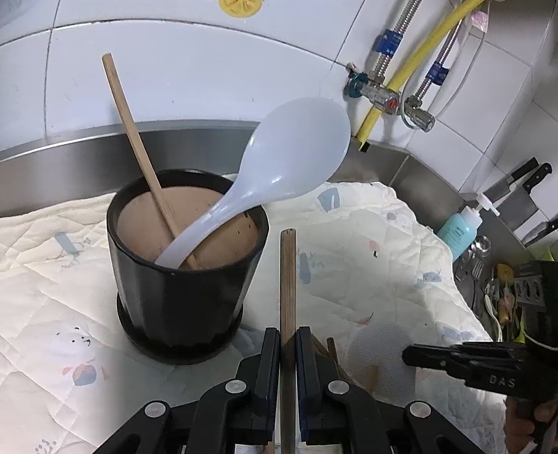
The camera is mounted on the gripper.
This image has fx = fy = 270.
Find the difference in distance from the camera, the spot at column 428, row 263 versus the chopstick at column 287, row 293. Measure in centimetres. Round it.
28 centimeters
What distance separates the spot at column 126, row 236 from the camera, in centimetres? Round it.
15 centimeters
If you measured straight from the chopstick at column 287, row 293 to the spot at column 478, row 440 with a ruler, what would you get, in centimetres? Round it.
32 centimeters
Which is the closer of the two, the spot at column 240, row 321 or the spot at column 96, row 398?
the spot at column 96, row 398
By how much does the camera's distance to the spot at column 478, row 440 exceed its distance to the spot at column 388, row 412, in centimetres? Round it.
11 centimeters
